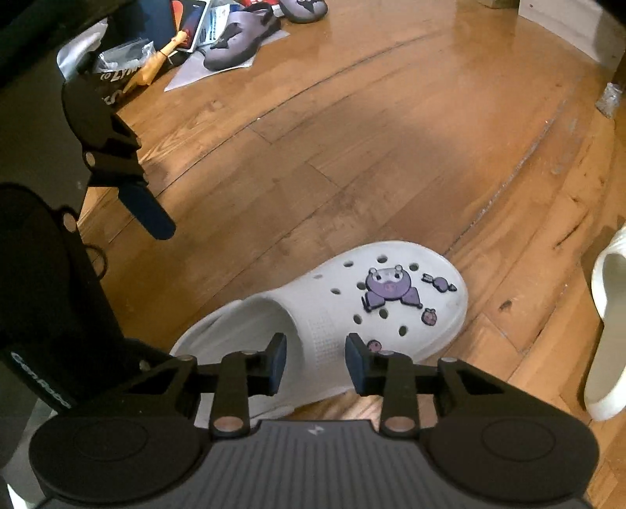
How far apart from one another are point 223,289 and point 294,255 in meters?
0.09

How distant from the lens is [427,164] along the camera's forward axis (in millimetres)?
334

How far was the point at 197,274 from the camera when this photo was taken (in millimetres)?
327

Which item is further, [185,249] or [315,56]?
[315,56]

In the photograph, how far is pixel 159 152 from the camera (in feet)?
1.41

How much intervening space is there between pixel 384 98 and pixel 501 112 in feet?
0.64

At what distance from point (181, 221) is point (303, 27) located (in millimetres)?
581

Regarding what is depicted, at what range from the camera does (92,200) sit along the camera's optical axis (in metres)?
0.41

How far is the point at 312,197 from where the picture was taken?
0.34 metres

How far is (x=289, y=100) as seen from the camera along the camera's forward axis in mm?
413

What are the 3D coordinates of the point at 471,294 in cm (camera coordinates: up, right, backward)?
(-2.9, 16.1, -27.2)

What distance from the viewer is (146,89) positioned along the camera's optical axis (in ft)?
1.85

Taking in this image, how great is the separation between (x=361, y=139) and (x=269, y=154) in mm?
123

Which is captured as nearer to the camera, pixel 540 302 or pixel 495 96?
pixel 540 302

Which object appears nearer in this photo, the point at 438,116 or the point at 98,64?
the point at 438,116

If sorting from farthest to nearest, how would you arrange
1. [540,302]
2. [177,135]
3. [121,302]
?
[177,135] > [121,302] > [540,302]

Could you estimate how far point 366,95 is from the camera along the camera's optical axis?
0.40 metres

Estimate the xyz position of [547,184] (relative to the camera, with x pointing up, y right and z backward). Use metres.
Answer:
(0.113, 0.320, -0.301)

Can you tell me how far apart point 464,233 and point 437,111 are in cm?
20.7

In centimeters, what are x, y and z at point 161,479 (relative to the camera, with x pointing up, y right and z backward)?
(-3.7, -2.7, -3.6)

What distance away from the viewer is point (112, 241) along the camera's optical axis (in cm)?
36.9

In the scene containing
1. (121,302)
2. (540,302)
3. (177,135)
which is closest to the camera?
(540,302)

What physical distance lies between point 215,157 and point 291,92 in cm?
17.2
